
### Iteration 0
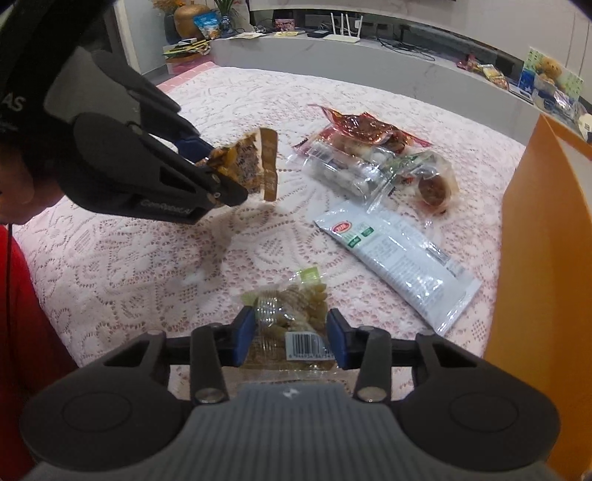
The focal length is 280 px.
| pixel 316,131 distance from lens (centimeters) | 34 |

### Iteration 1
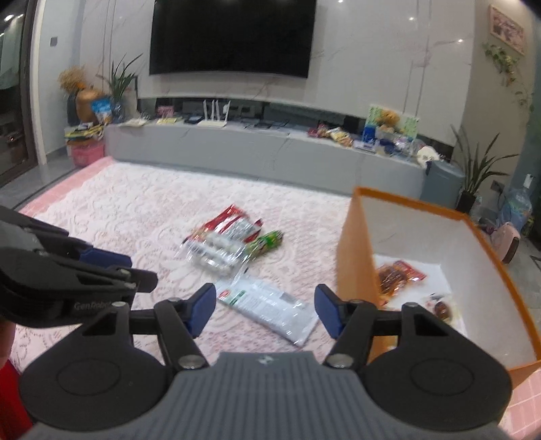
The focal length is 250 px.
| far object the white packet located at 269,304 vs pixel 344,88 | pixel 344,88 |
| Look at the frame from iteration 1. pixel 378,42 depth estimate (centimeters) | 123 |
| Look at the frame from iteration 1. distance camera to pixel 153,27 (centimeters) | 131 |
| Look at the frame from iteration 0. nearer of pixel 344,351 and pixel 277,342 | pixel 344,351 |
